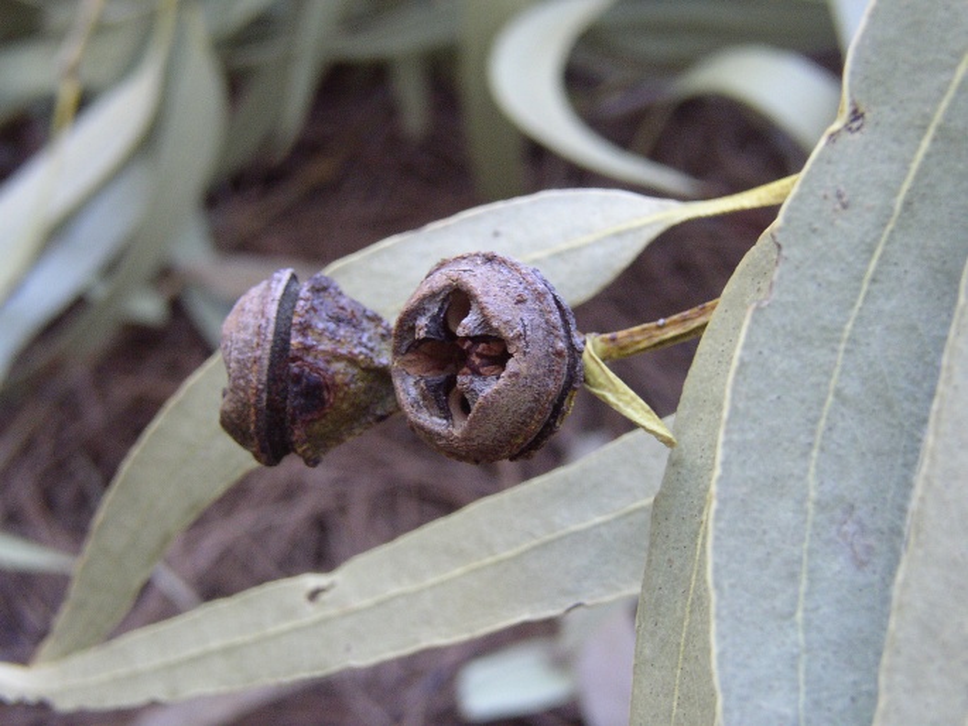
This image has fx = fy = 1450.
the eucalyptus leaf @ (376,287) vs the eucalyptus gum nut @ (485,359) farther: The eucalyptus leaf.
the eucalyptus gum nut @ (485,359) aperture needed: 2 cm.
